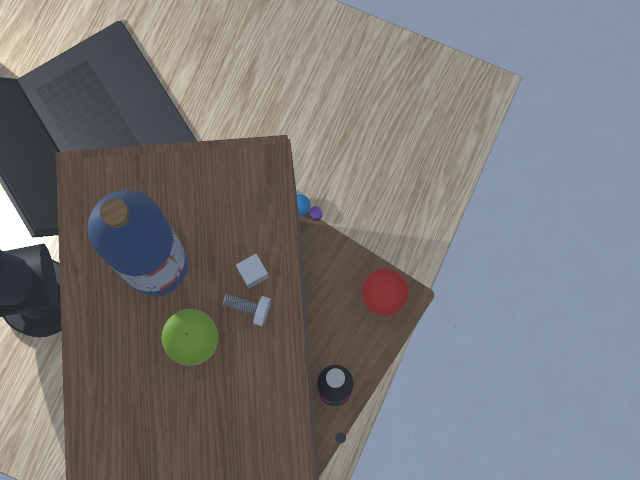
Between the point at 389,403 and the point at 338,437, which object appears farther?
the point at 389,403

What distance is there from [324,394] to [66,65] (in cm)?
80.3

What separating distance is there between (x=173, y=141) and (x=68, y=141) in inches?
7.66

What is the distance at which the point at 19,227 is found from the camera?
2128mm

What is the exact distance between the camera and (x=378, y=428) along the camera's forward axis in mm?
2730

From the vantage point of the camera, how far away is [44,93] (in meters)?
2.167

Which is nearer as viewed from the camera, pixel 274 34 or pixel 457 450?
pixel 274 34

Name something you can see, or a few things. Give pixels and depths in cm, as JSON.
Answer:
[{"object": "laptop", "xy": [78, 115], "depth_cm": 215.7}, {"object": "bottle", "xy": [335, 385], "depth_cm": 183.4}]

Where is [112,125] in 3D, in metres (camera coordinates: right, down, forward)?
(-0.385, -0.213, 2.153)

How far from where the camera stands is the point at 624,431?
8.937 ft

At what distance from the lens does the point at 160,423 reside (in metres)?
1.517

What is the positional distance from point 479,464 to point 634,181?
791mm

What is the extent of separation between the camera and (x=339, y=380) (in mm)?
1835

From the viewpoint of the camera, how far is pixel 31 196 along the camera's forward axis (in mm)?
1982

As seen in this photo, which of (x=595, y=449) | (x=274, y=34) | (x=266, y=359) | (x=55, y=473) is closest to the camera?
(x=266, y=359)

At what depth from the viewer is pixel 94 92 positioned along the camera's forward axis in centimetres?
216.6

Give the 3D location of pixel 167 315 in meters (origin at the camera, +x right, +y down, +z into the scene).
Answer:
(-0.203, 0.101, 1.546)

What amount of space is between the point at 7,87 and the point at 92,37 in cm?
18.7
